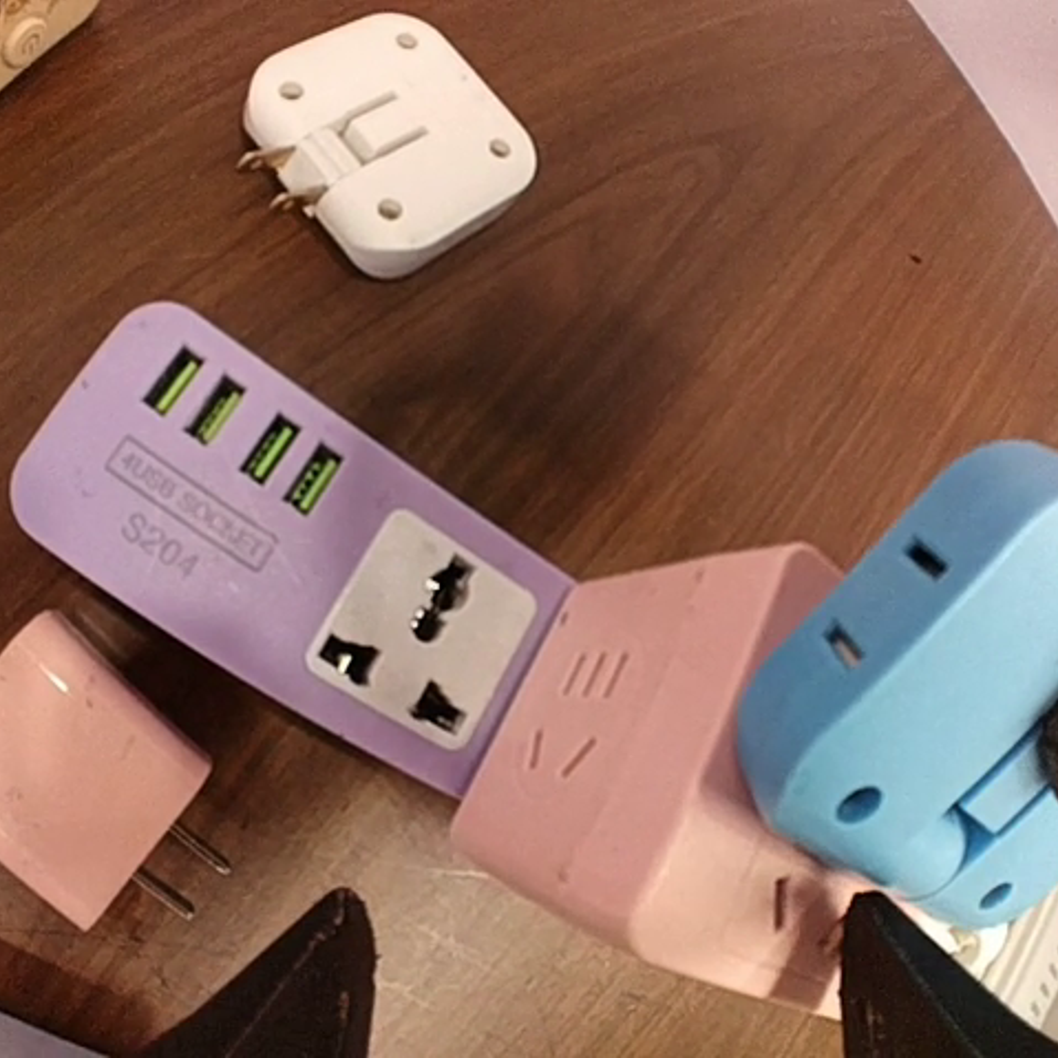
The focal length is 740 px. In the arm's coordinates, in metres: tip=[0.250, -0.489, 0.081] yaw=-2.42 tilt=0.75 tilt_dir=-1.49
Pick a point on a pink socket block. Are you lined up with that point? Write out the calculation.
Pink socket block: pixel (51, 765)
Going straight down, the gripper lands at: (606, 934)
Gap right in the picture ≈ -0.080 m
Gap up in the picture ≈ 0.018 m
Picture right, in the arm's axes = (cos(yaw), sin(yaw)) = (cos(-2.42), sin(-2.42)) = (-0.751, -0.661)
Picture up, in the arm's axes = (-sin(yaw), cos(yaw)) = (0.661, -0.751)
Move = gap right × picture right + gap up × picture up = -0.080 × (-0.751, -0.661) + 0.018 × (0.661, -0.751) = (0.072, 0.039) m
Target = tip + move = (0.250, -0.489) + (0.072, 0.039) = (0.322, -0.450) m
Length of the move = √(0.072² + 0.039²) = 0.082 m
Lined up (within 0.02 m)? 0.082 ≥ 0.02, so no
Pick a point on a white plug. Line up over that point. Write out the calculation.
White plug: pixel (385, 140)
Going straight down, the gripper lands at: (606, 934)
Gap right in the picture ≈ -0.028 m
Gap up in the picture ≈ 0.155 m
Picture right, in the arm's axes = (cos(yaw), sin(yaw)) = (cos(-2.42), sin(-2.42)) = (-0.751, -0.661)
Picture up, in the arm's axes = (-sin(yaw), cos(yaw)) = (0.661, -0.751)
Move = gap right × picture right + gap up × picture up = -0.028 × (-0.751, -0.661) + 0.155 × (0.661, -0.751) = (0.123, -0.098) m
Target = tip + move = (0.250, -0.489) + (0.123, -0.098) = (0.373, -0.587) m
Length of the move = √(0.123² + (-0.098)²) = 0.157 m
Lined up before moving (within 0.02 m)? 0.157 ≥ 0.02, so no
